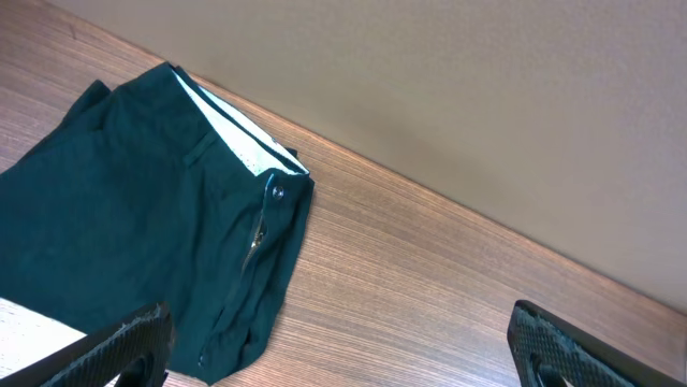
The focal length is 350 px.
Prompt: How much more forward travel do the fingers need to be level with the dark fabric @ <136, 208> in metres? Answer in JSON.
Response: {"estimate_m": 0.228}

Prompt: From the wrist camera, does the dark fabric @ <136, 208> show up left or right of the gripper? Answer in JSON.
Response: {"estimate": "left"}

